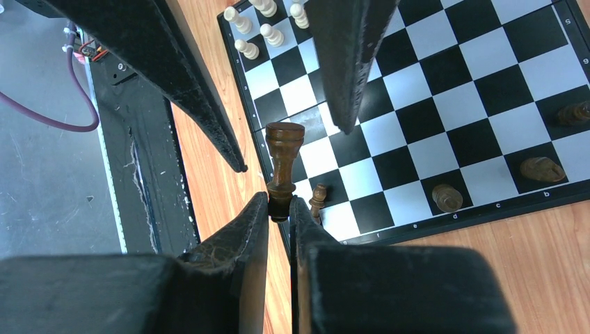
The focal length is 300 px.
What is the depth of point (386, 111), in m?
0.262
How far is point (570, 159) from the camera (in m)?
0.213
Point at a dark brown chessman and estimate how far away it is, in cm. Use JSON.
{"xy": [539, 168], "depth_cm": 19.6}
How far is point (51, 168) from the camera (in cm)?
46.6
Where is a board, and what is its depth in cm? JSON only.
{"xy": [480, 69], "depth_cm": 23.5}
